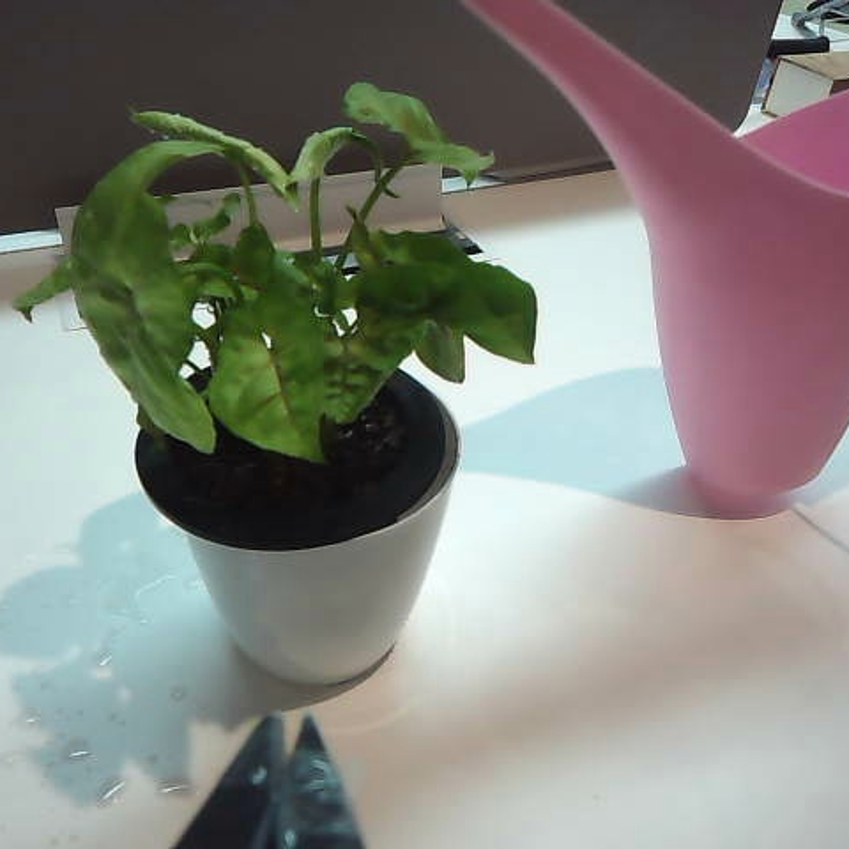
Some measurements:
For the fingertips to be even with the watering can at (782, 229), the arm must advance 30 cm.
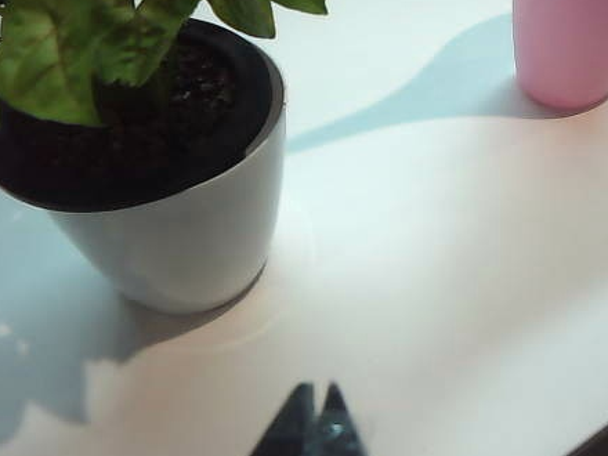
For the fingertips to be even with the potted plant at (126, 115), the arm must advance 20 cm.
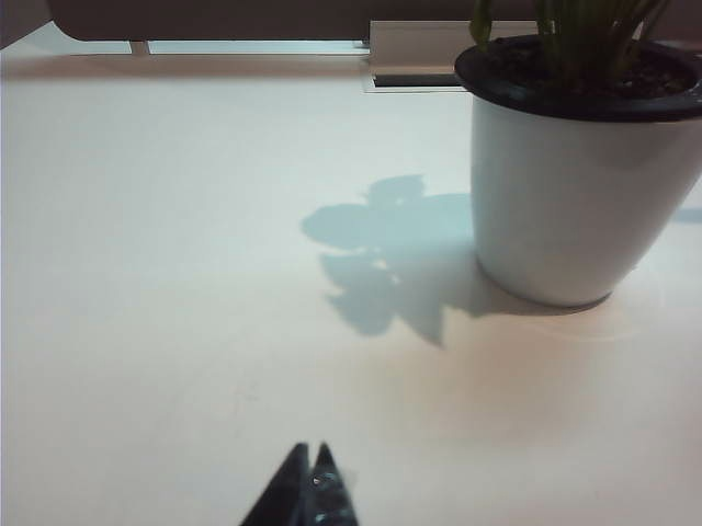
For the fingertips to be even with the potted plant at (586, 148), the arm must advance 15 cm.
